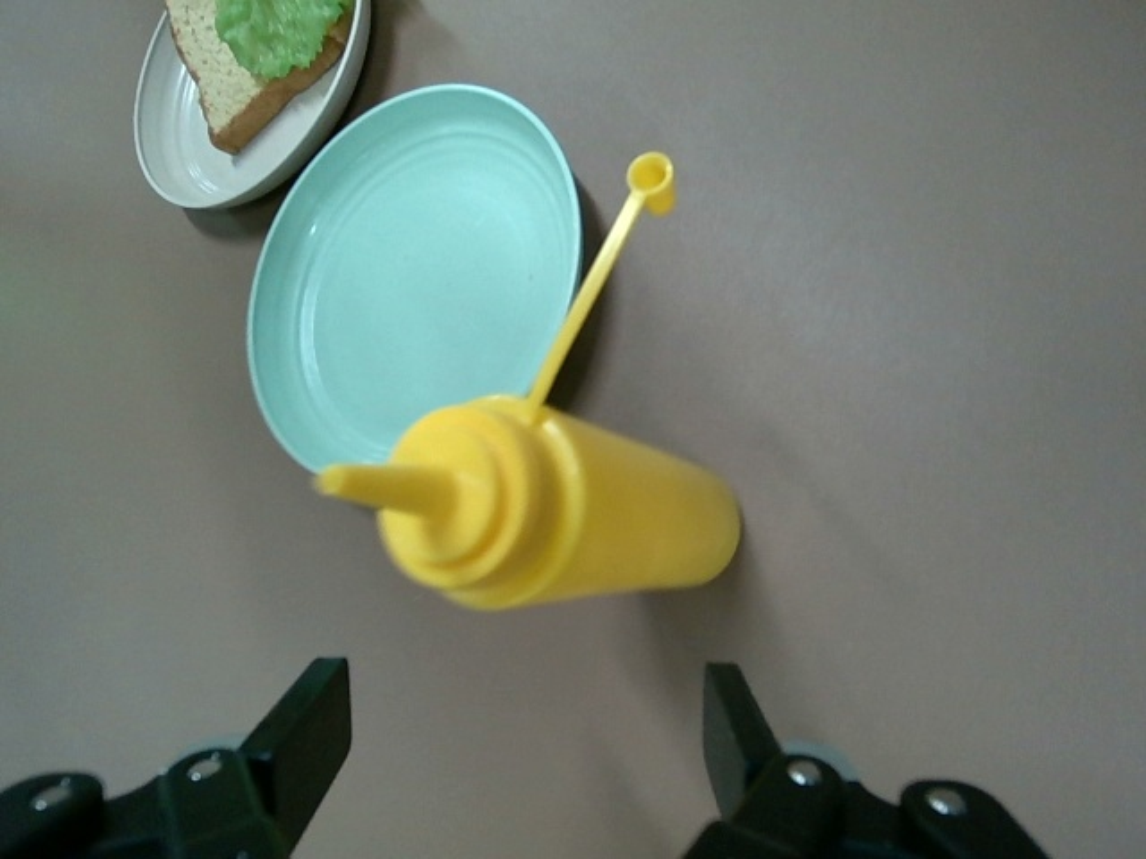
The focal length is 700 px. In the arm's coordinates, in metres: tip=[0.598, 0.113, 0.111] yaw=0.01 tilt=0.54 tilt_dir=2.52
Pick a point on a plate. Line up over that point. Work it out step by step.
Plate: pixel (419, 269)
Going straight down, the gripper lands at: (678, 638)
Error right in the image ≈ -0.125 m
Error up in the image ≈ 0.176 m
Image right, in the arm's axes = (cos(yaw), sin(yaw)) = (cos(0.01), sin(0.01)) = (1.000, 0.010)
Image up, in the arm's axes = (-sin(yaw), cos(yaw)) = (-0.010, 1.000)
Move = error right * image right + error up * image up = -0.125 * (1.000, 0.010) + 0.176 * (-0.010, 1.000) = (-0.127, 0.175) m
Goal = tip + move = (0.598, 0.113) + (-0.127, 0.175) = (0.471, 0.288) m
Distance to move = sqrt((-0.127)^2 + 0.175^2) = 0.216 m
Lined up already (within 0.02 m)? 0.216 >= 0.02, so no
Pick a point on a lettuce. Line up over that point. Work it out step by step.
Lettuce: pixel (273, 36)
Going straight down, the gripper lands at: (678, 638)
Error right in the image ≈ -0.217 m
Error up in the image ≈ 0.330 m
Image right, in the arm's axes = (cos(yaw), sin(yaw)) = (cos(0.01), sin(0.01)) = (1.000, 0.010)
Image up, in the arm's axes = (-sin(yaw), cos(yaw)) = (-0.010, 1.000)
Move = error right * image right + error up * image up = -0.217 * (1.000, 0.010) + 0.330 * (-0.010, 1.000) = (-0.220, 0.328) m
Goal = tip + move = (0.598, 0.113) + (-0.220, 0.328) = (0.378, 0.441) m
Distance to move = sqrt((-0.220)^2 + 0.328^2) = 0.395 m
Lined up already (within 0.02 m)? 0.395 >= 0.02, so no
